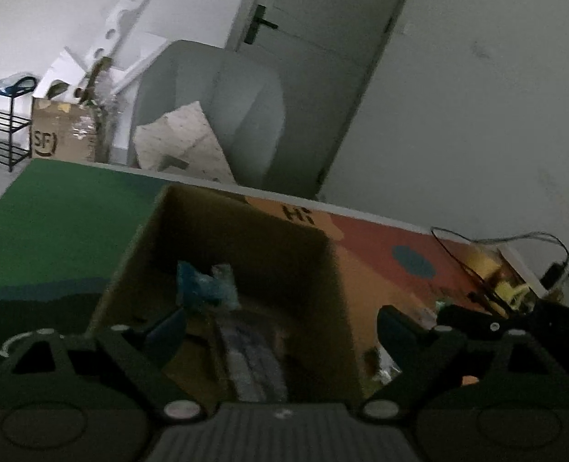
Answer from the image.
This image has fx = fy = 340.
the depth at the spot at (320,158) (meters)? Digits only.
2.117
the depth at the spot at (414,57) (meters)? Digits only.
1.480
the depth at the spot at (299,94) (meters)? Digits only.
1.841
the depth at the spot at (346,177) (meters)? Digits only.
1.953
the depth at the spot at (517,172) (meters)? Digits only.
0.908
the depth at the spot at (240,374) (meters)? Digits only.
0.220
